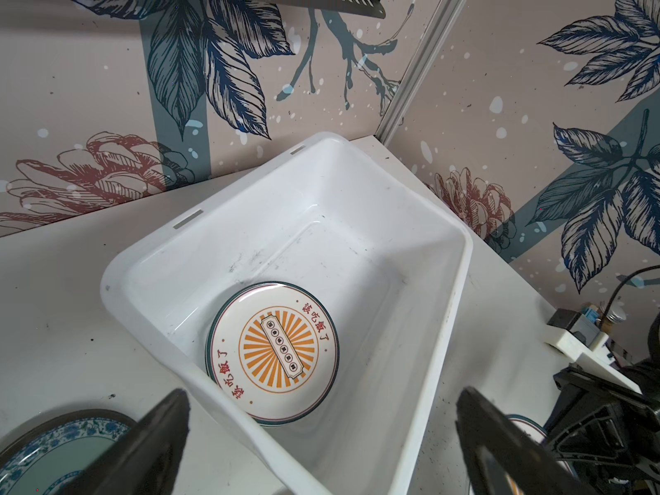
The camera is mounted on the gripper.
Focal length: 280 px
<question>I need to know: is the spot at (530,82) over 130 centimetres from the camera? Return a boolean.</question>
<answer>False</answer>
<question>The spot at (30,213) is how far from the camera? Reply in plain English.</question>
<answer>The spot at (30,213) sits about 37.6 centimetres away.</answer>
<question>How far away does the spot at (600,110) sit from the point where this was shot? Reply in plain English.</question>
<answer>Roughly 54.3 centimetres from the viewpoint.</answer>
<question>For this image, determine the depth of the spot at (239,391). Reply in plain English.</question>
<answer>Estimated at 33.6 centimetres.</answer>
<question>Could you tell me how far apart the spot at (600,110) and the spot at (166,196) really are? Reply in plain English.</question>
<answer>About 82.4 centimetres.</answer>
